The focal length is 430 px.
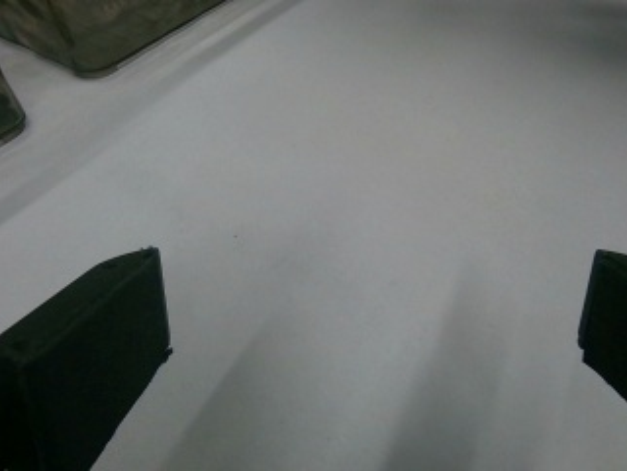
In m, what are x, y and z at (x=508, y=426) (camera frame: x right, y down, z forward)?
(0.055, 0.054, 0.116)

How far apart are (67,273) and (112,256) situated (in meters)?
0.01

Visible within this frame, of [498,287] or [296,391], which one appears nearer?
[296,391]

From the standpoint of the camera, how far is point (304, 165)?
172mm

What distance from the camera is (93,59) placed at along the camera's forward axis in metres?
0.19

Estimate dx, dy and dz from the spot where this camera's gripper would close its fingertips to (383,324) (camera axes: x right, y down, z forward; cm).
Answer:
(0.6, 2.0, 2.0)

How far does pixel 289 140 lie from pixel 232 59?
6.4 centimetres

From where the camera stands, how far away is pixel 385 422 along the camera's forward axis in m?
0.12

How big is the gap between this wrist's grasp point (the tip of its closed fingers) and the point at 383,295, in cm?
3.0

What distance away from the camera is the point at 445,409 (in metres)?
0.12

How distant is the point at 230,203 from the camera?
157mm

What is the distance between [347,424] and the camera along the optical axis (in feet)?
0.38

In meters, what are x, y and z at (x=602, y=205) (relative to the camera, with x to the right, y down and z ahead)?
(0.122, -0.013, 0.173)

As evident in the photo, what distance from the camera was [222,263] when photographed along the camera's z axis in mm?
142

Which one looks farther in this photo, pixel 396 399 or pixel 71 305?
pixel 396 399

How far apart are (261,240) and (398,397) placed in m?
0.07

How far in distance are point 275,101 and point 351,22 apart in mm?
89

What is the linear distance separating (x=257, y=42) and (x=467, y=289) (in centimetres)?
16.6

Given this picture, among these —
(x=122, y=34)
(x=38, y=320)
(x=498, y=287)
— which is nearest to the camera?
(x=38, y=320)

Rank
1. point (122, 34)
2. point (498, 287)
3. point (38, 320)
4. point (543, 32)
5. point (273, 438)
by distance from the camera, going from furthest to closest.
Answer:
point (543, 32), point (122, 34), point (498, 287), point (273, 438), point (38, 320)

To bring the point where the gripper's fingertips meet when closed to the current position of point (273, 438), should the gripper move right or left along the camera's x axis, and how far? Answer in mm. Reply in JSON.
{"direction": "left", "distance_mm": 26}

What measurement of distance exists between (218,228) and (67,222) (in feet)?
0.16

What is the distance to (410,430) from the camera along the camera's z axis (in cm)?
11.4

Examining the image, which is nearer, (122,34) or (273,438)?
(273,438)

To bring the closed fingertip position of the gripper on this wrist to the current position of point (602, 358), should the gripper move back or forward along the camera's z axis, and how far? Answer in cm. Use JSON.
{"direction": "back", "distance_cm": 3.8}

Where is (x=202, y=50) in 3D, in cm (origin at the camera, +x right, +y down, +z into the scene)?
(-5.5, -9.3, 21.5)

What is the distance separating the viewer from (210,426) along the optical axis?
112mm
